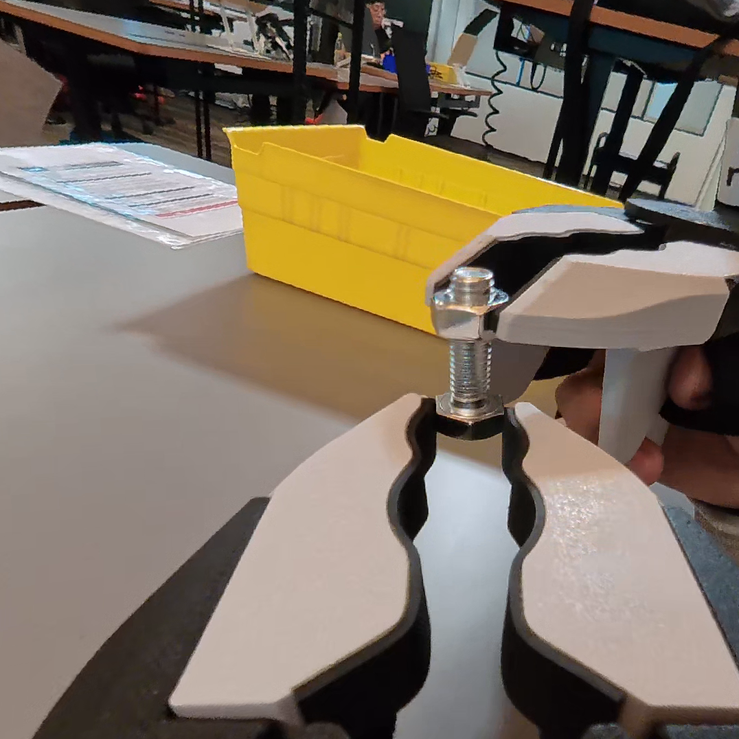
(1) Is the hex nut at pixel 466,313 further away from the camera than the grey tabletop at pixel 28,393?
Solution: No.
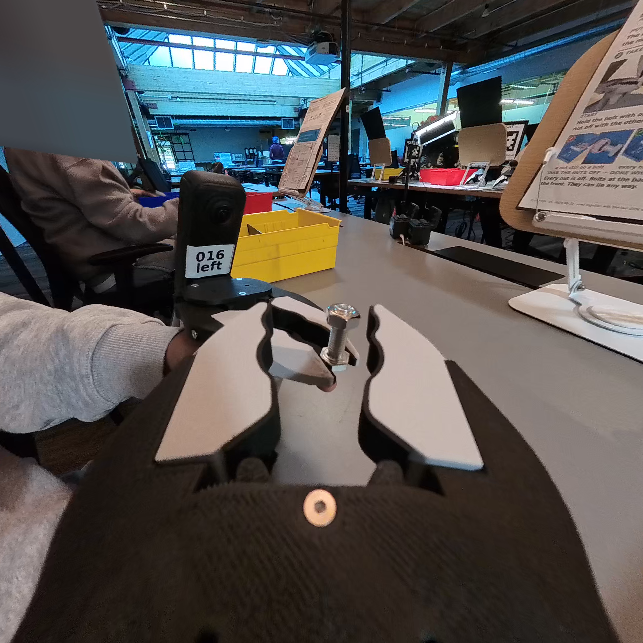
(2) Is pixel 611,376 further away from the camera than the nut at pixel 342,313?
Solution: Yes.
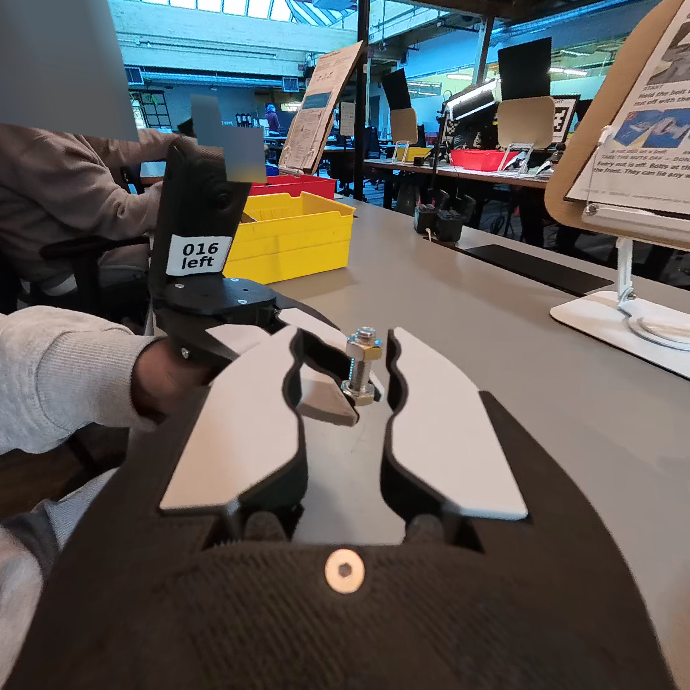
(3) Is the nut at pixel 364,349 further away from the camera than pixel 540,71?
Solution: No.
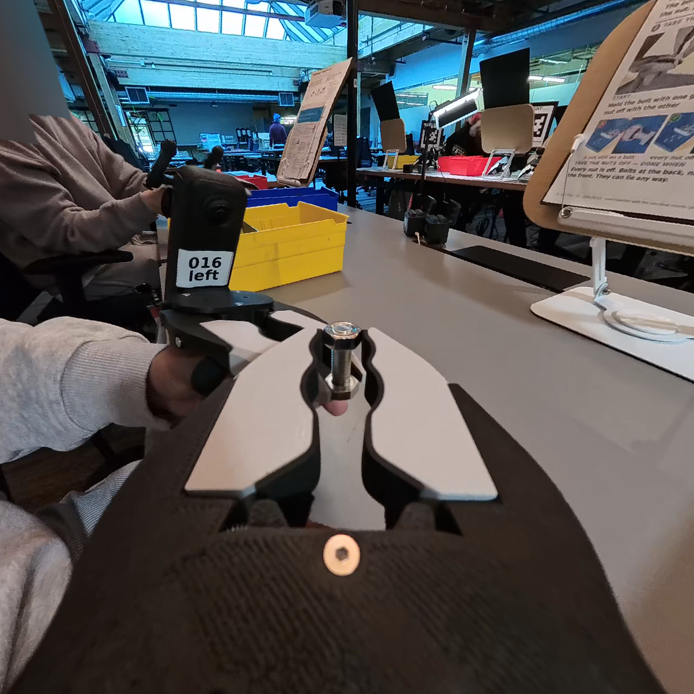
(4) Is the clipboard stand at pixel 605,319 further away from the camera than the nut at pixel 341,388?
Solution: Yes.
